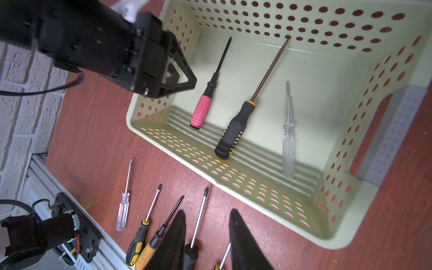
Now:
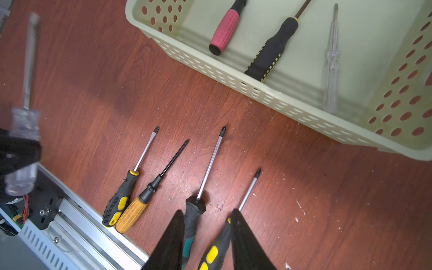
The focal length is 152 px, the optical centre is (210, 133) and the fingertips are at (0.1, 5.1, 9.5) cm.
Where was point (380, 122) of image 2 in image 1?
[324, 194]
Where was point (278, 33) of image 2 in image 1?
[238, 114]
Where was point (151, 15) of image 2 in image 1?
[145, 113]
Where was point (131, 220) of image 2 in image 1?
[144, 262]
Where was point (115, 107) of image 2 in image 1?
[131, 168]
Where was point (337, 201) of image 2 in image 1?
[307, 256]
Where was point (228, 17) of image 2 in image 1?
[201, 102]
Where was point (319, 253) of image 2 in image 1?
out of view
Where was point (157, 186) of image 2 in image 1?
[162, 234]
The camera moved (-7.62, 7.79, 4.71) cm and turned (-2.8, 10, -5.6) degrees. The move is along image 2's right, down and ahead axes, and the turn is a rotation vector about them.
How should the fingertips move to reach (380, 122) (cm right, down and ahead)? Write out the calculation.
In image 1: (324, 194)
Lens distortion: small
Corrected for the turn = (324, 194) rotated by (2.8, -10, 5.6) degrees = (280, 188)
Disparity in x = 280 − 380 = -100 px
Pixels from centre = 280 − 210 = 70 px
Depth = (focal length × move right − pixels from centre × move ahead) ÷ disparity = (152 × (-7.62) − 70 × 4.71) ÷ (-100) = (-1158.24 − 329.7) ÷ (-100) = -1487.94 ÷ (-100) = 14.9 cm
Right of the camera ≈ 16.9 cm
Down from the camera ≈ -1.0 cm
Offset = (right, down, depth) − fingertips = (16.9, -1.0, 14.9) − (0.1, 5.1, 9.5) = (16.8, -6.1, 5.4) cm
Between the fingers? no
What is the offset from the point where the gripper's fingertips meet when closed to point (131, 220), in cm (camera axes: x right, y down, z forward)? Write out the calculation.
In image 1: (144, 262)
Lens distortion: small, but non-square pixels can throw off triangulation
Depth ≈ 21.8 cm
Right of the camera ≈ -11.4 cm
Down from the camera ≈ 11.8 cm
Offset = (right, down, depth) − fingertips = (-11.4, 11.8, 21.8) − (0.1, 5.1, 9.5) = (-11.5, 6.7, 12.3) cm
Between the fingers? no
